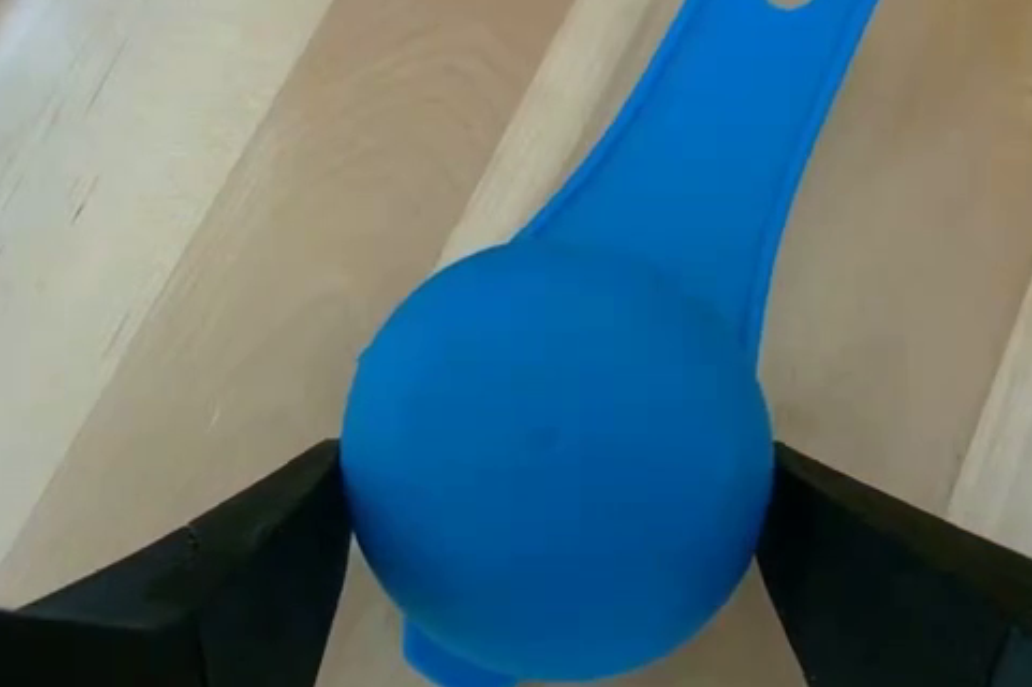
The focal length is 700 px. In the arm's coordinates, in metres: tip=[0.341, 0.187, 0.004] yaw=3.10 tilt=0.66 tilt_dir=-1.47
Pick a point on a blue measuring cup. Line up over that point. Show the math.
Blue measuring cup: pixel (565, 469)
Going straight down, the gripper lands at: (546, 468)
Offset right in the picture ~ 0.002 m
Offset up in the picture ~ -0.004 m
Picture right, in the arm's axes = (cos(yaw), sin(yaw)) = (cos(3.10), sin(3.10)) = (-0.999, 0.042)
Picture up, in the arm's axes = (-sin(yaw), cos(yaw)) = (-0.042, -0.999)
Move = offset right * picture right + offset up * picture up = 0.002 * (-0.999, 0.042) + (-0.004) * (-0.042, -0.999) = (-0.002, 0.004) m
Goal = tip + move = (0.341, 0.187) + (-0.002, 0.004) = (0.339, 0.191) m
Length of the move = sqrt((-0.002)**2 + 0.004**2) = 0.004 m
Lined up to begin with (within 0.02 m)? 0.004 < 0.02, so yes
